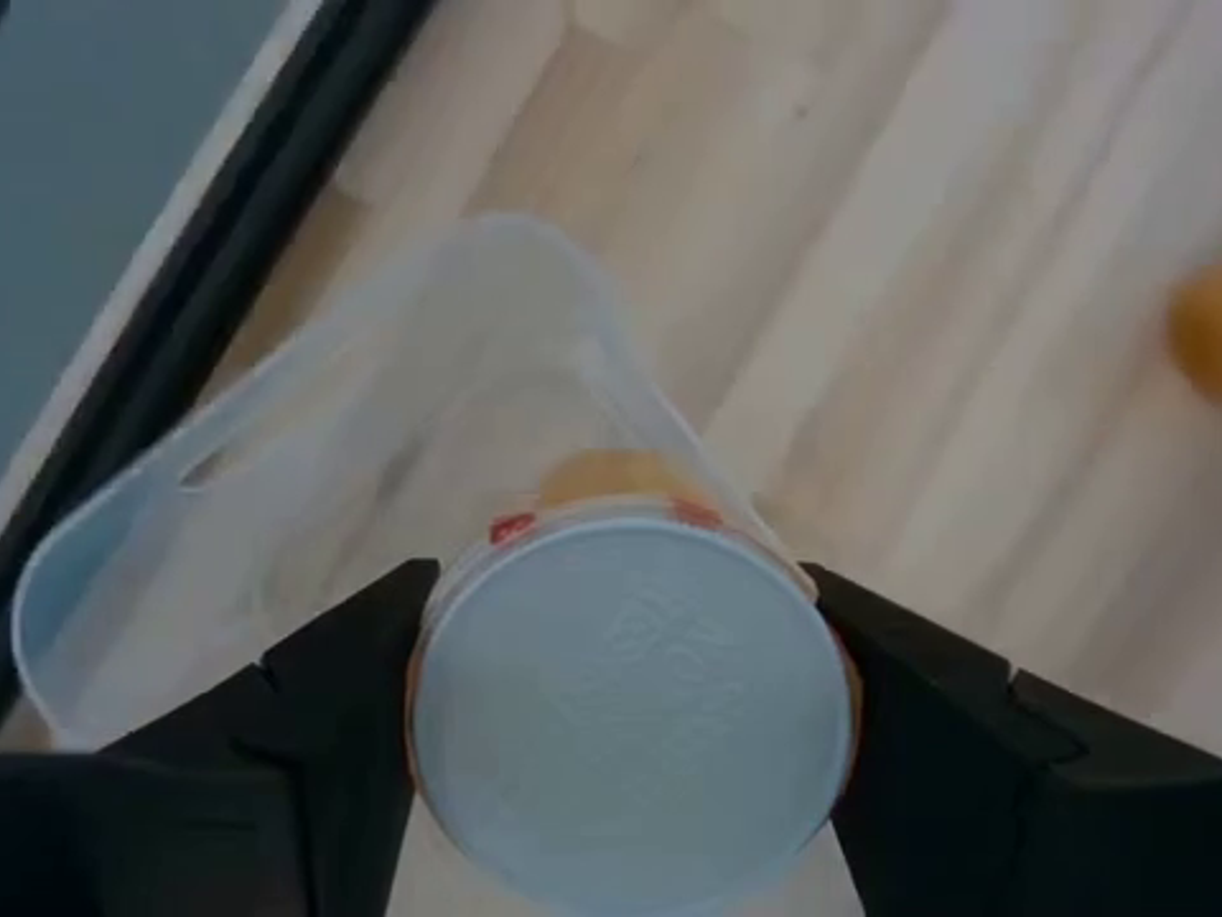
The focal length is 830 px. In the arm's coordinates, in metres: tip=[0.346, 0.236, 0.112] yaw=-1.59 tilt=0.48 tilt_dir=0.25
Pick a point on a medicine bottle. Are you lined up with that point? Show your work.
Medicine bottle: at (632, 701)
Spot straight below the gripper: (621, 610)
Error right in the picture ~ 0.002 m
Error up in the picture ~ -0.007 m
Picture right, in the arm's axes = (cos(yaw), sin(yaw)) = (cos(-1.59), sin(-1.59)) = (-0.019, -1.000)
Picture up, in the arm's axes = (-sin(yaw), cos(yaw)) = (1.000, -0.019)
Move = error right * picture right + error up * picture up = 0.002 * (-0.019, -1.000) + (-0.007) * (1.000, -0.019) = (-0.007, -0.002) m
New position = tip + move = (0.346, 0.236) + (-0.007, -0.002) = (0.339, 0.234) m
Length of the move = sqrt((-0.007)**2 + (-0.002)**2) = 0.007 m
Lined up (within 0.02 m)? 0.007 < 0.02, so yes
